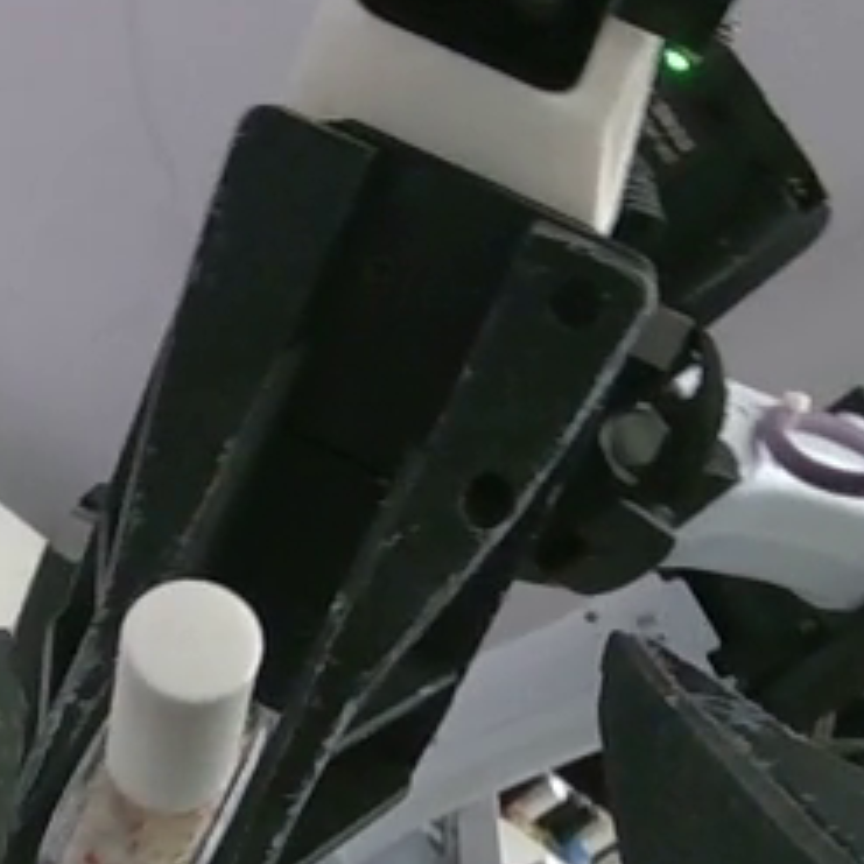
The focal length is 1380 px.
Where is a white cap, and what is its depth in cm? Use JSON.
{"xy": [187, 666], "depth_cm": 15.4}
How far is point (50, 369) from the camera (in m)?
0.815
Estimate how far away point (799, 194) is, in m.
0.281
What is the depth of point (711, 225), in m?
0.284
